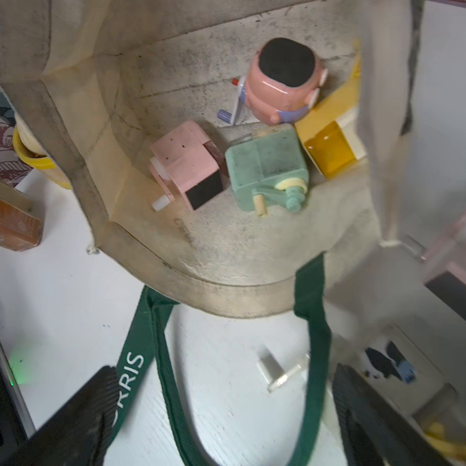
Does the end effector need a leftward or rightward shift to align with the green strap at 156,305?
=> left
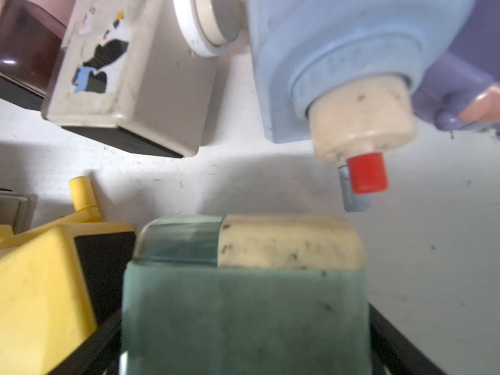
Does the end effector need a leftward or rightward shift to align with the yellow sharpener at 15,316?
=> left
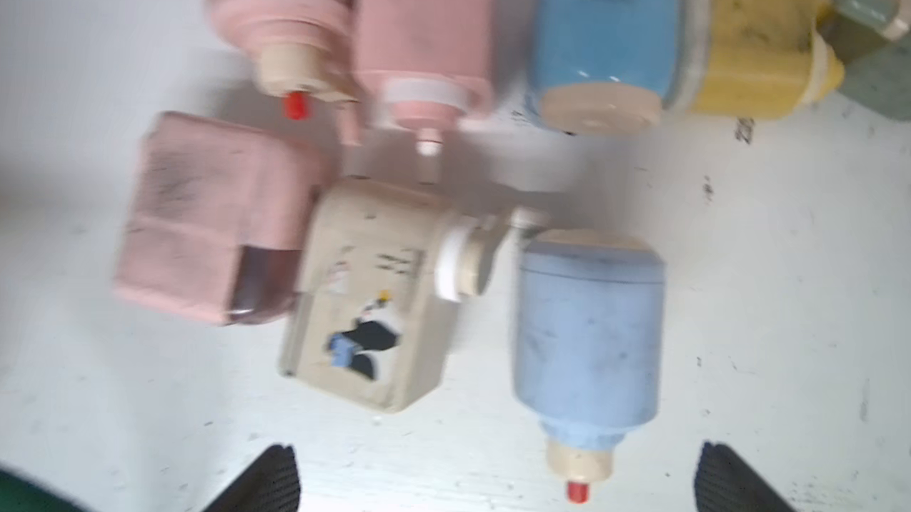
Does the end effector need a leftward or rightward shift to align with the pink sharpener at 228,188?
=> left
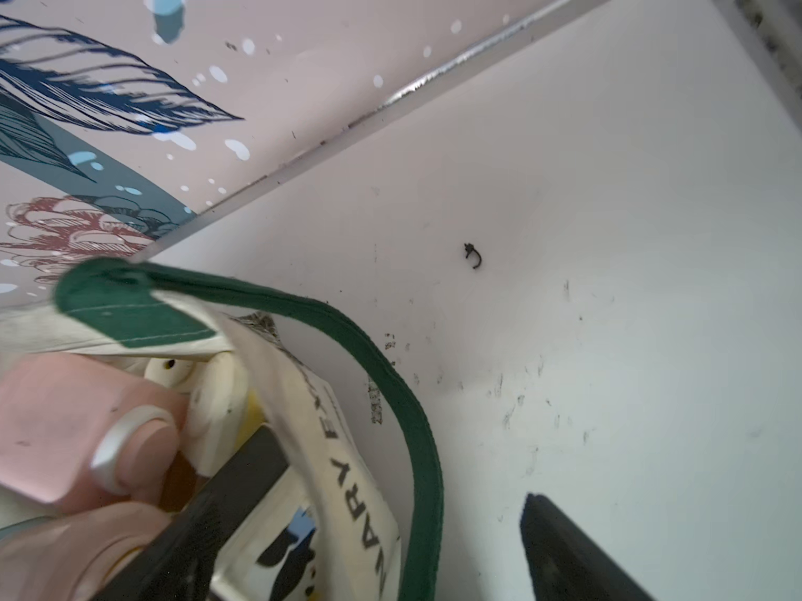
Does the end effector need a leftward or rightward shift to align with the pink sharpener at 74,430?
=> left
